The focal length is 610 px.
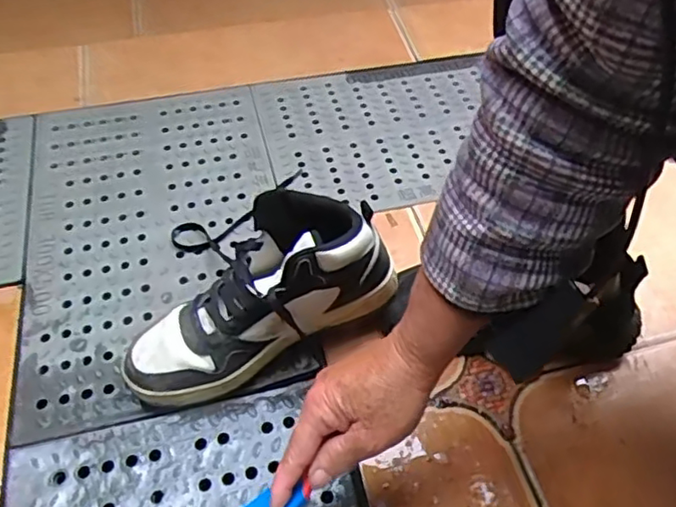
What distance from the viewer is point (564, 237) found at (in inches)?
13.13

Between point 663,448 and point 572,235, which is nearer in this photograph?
point 572,235

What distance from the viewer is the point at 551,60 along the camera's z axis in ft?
0.95

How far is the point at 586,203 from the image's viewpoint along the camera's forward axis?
0.33 m

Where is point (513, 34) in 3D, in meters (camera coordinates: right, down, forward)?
(0.085, -0.106, 0.294)

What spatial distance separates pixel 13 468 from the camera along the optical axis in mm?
542

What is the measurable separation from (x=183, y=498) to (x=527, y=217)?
1.250 ft

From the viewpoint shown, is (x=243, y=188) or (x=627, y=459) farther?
(x=243, y=188)

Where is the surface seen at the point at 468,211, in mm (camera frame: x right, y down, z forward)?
(74, -24, 346)

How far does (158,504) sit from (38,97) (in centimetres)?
52.6

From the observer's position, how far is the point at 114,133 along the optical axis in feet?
2.52

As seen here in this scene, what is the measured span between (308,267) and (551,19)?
0.28 meters

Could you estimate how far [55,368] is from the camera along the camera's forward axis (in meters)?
0.60

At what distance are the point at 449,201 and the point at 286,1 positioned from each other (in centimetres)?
74.7

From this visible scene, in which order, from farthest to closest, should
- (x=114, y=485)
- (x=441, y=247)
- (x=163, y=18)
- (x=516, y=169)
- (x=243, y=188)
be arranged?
(x=163, y=18) → (x=243, y=188) → (x=114, y=485) → (x=441, y=247) → (x=516, y=169)

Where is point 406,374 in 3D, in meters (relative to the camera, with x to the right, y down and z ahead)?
(0.045, 0.079, 0.401)

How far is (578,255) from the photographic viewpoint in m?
0.36

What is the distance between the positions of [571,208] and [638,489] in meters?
0.34

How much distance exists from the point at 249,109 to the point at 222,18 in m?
0.31

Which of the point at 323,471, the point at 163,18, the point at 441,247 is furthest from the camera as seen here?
the point at 163,18

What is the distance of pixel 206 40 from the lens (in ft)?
2.66

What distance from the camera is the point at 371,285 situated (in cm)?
57.1

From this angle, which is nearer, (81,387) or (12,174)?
(81,387)
